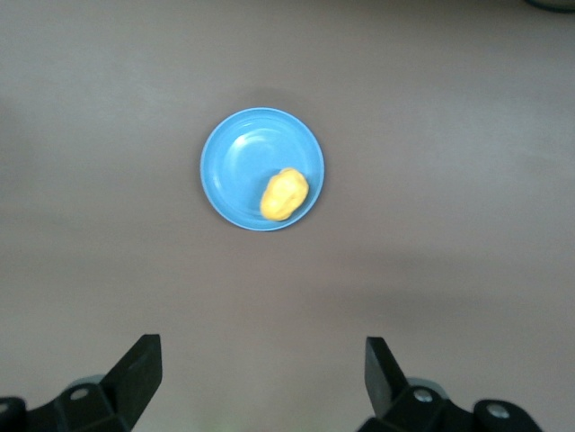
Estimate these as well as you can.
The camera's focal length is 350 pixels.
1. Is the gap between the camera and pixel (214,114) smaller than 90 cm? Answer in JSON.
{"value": true}
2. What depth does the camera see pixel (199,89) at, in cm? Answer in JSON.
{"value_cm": 55.9}
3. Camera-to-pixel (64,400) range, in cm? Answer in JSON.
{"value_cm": 10.2}
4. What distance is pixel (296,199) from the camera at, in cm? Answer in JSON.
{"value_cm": 55.1}
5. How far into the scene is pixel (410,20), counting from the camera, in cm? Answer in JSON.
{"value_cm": 55.5}
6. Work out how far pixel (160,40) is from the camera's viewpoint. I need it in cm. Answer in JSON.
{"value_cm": 54.4}
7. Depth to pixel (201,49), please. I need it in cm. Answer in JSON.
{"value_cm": 54.9}
